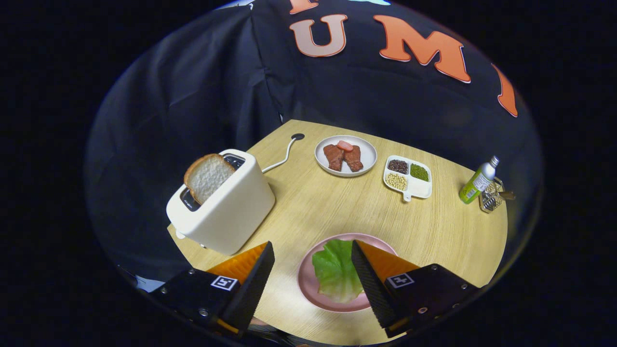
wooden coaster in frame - No.
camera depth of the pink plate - 22.8 cm.
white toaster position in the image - (223, 202)
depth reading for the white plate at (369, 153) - 49.8 cm.
